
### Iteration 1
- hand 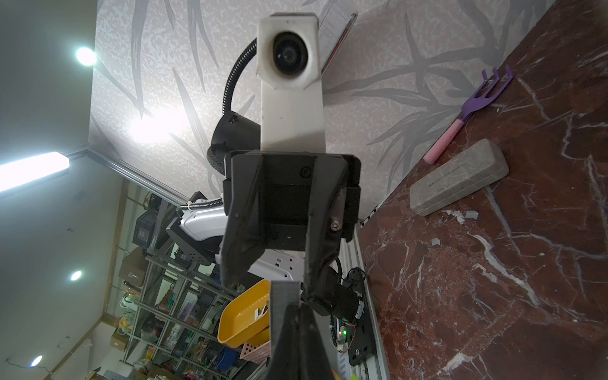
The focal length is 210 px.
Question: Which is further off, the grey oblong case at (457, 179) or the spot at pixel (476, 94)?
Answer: spot at pixel (476, 94)

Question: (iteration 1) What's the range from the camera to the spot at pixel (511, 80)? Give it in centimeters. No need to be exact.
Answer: 41

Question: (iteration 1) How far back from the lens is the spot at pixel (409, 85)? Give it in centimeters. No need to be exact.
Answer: 57


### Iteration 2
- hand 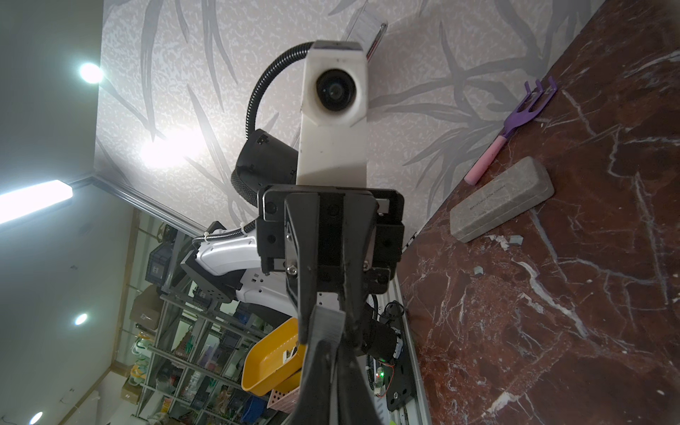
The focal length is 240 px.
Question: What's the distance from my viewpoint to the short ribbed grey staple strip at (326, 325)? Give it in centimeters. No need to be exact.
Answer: 9


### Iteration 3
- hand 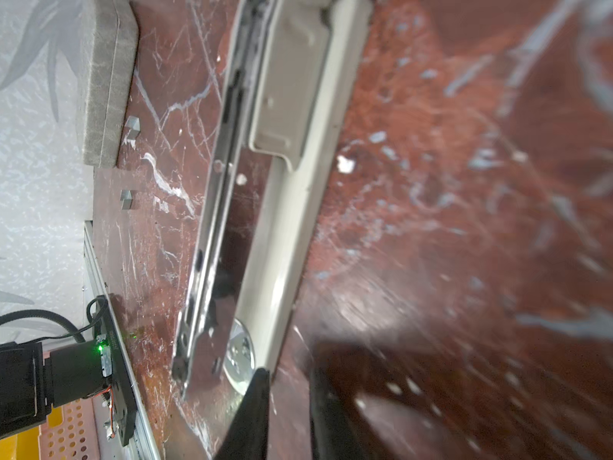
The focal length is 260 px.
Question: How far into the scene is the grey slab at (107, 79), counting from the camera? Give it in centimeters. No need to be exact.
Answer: 23

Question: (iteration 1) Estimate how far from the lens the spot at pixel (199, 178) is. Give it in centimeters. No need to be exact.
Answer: 78

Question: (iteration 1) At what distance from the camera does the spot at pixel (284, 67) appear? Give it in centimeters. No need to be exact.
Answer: 12


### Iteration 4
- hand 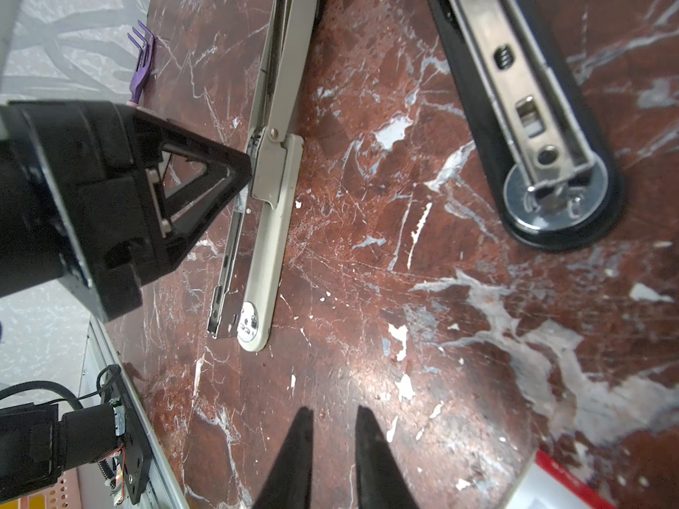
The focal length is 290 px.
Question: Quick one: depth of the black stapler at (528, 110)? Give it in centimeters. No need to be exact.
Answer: 10

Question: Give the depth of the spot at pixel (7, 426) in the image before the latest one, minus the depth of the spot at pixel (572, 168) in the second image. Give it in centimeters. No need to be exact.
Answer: -10


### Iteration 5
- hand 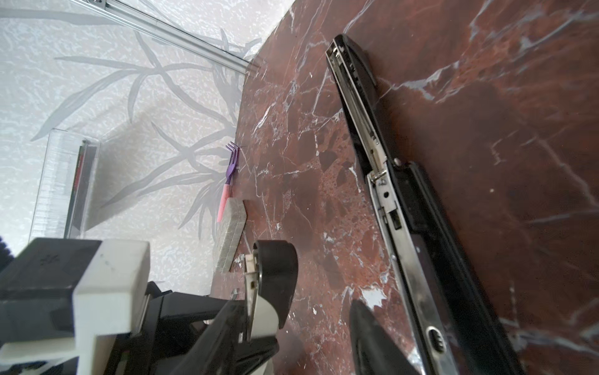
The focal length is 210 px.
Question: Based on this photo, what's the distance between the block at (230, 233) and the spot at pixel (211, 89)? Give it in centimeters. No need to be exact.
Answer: 46

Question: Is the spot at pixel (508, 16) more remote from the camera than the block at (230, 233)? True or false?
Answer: false

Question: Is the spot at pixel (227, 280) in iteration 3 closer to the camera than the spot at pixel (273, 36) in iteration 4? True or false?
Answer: true

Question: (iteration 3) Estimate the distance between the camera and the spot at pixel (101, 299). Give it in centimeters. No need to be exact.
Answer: 37

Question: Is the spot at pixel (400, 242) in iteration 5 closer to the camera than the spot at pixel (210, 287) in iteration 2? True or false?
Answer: true

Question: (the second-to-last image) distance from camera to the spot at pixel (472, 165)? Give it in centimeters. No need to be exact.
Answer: 13

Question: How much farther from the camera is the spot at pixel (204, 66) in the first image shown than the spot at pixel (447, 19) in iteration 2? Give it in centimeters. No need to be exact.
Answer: 9

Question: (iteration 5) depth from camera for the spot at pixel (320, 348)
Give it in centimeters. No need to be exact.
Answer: 20

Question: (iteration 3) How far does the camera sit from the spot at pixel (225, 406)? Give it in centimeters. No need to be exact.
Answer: 14

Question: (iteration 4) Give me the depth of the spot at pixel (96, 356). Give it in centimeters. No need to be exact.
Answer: 53

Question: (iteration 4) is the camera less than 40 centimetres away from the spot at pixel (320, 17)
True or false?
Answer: true

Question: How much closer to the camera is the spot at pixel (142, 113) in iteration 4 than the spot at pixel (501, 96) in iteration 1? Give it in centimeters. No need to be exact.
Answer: 31

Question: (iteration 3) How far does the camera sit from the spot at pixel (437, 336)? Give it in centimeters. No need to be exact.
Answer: 7

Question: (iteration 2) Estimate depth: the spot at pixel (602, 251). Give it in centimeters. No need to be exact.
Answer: 26

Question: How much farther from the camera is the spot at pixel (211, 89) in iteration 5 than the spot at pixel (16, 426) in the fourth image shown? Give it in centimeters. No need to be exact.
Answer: 37

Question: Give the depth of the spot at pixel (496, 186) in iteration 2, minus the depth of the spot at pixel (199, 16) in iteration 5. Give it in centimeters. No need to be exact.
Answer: -12

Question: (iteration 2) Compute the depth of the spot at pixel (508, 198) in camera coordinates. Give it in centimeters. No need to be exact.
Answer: 37

